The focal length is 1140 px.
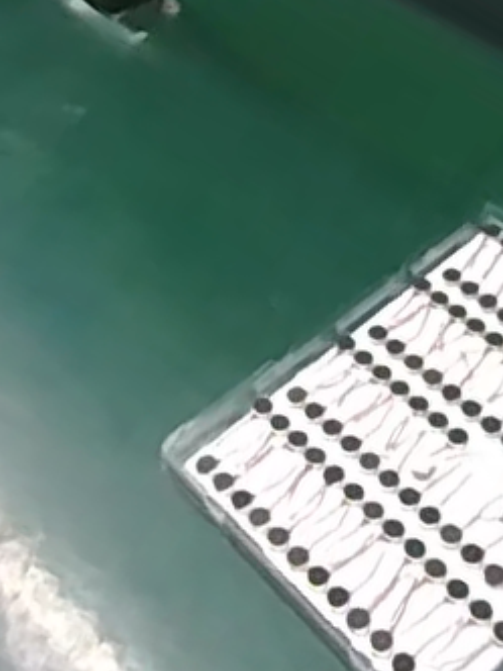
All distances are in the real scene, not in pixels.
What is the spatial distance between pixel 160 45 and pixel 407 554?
37.7 cm

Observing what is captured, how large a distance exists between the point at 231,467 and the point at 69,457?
72 mm

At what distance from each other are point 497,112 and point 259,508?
0.30 m

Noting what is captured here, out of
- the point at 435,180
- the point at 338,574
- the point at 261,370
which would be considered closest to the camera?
the point at 338,574

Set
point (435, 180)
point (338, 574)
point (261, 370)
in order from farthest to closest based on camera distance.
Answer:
point (435, 180) > point (261, 370) > point (338, 574)

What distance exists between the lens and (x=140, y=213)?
1.996ft

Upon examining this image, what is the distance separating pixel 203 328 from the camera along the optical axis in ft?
1.80

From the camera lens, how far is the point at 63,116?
0.67 meters

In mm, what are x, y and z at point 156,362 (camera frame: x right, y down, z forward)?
(-43, 11, 542)

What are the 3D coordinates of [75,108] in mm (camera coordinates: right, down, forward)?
(-104, -134, 674)

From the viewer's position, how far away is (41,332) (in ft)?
1.85

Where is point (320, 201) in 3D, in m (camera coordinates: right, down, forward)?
(0.037, -0.072, 0.609)

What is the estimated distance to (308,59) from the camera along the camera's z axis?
699 millimetres

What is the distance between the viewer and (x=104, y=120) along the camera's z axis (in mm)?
664

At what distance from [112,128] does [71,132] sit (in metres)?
0.02

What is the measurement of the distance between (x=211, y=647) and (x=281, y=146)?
29.3 cm

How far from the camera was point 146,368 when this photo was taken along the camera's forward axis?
540 millimetres

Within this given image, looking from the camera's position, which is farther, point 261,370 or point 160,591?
point 261,370

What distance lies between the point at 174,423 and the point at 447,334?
5.17 inches

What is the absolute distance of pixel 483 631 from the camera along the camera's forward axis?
449 millimetres

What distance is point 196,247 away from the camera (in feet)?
1.93

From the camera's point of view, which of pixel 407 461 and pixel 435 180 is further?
pixel 435 180

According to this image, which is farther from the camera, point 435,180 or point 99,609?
point 435,180
